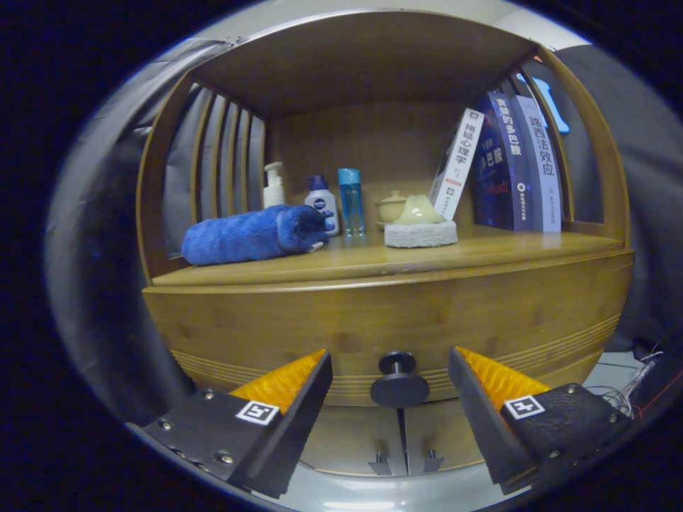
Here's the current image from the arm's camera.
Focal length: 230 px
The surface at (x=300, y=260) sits 21.4 cm from the camera.
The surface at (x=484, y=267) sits 13.8 cm from the camera.
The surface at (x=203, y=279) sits 19.0 cm from the camera.
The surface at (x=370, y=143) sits 45.8 cm from the camera.
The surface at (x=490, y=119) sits 24.3 cm from the camera.
